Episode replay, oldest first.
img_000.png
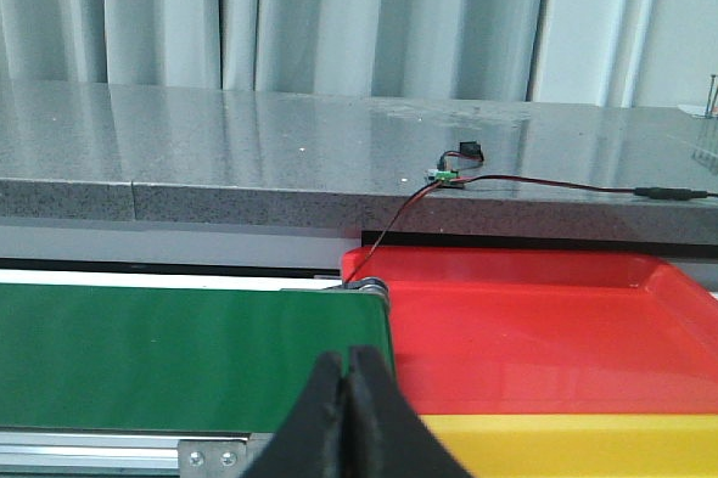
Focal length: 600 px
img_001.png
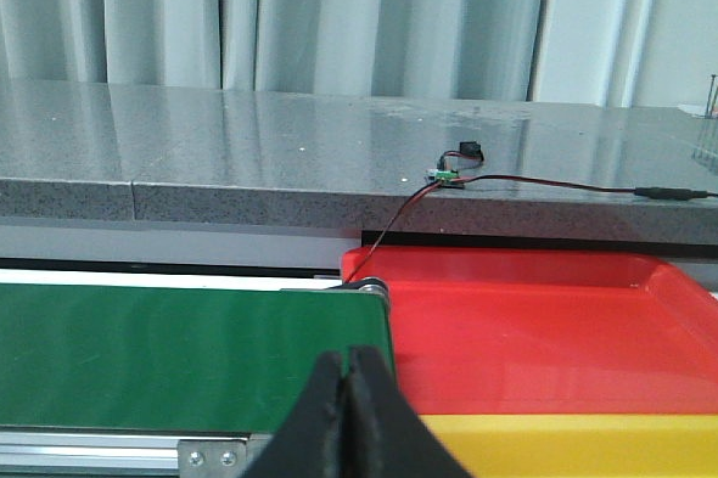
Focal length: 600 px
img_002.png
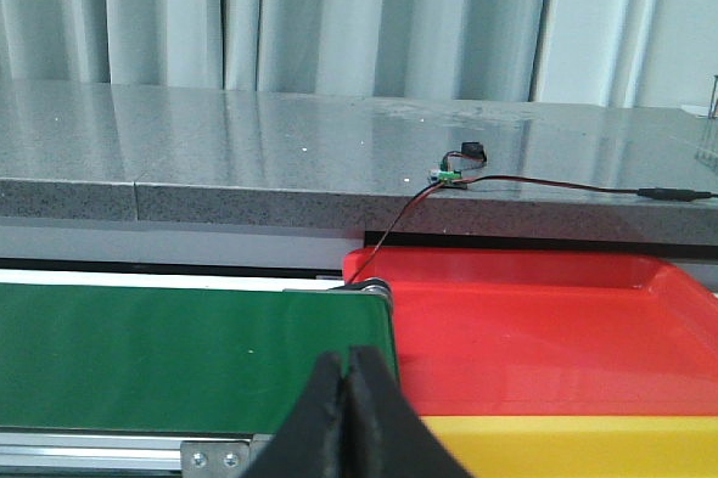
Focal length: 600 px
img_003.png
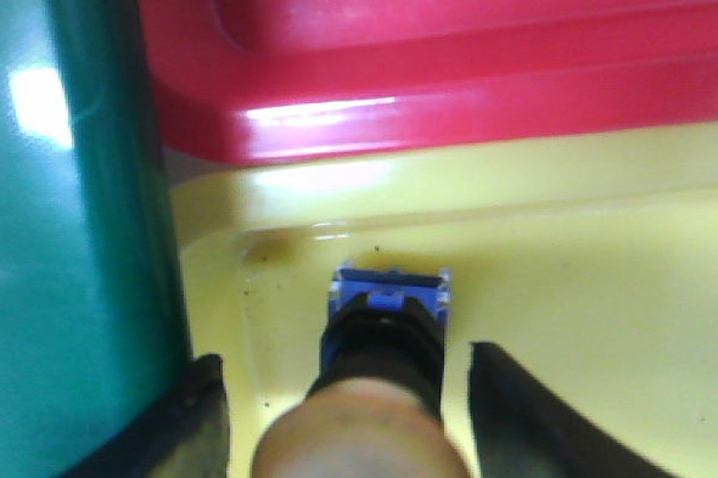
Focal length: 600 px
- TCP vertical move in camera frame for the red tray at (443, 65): up
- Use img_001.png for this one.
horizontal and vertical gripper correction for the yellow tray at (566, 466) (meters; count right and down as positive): (0.129, 0.186)
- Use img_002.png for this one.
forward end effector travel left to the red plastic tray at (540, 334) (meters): 0.359
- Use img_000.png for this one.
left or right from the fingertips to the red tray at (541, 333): right
